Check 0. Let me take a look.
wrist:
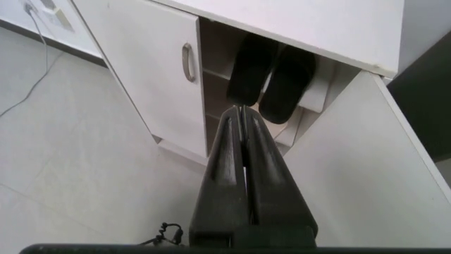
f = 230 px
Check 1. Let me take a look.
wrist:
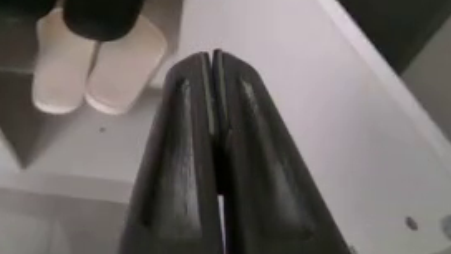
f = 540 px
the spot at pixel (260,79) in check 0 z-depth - 0.548 meters.
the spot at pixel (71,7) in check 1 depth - 0.535 meters.
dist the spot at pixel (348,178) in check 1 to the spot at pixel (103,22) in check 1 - 0.312 meters.
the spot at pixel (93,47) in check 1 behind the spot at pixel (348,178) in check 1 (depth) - 0.421 meters.
